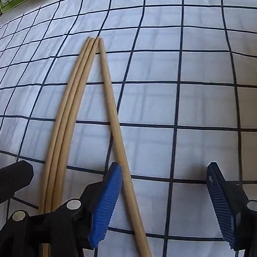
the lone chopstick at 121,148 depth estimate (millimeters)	139
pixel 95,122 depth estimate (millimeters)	155
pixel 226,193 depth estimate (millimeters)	81
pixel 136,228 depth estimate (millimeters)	114
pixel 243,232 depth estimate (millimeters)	60
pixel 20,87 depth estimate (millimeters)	200
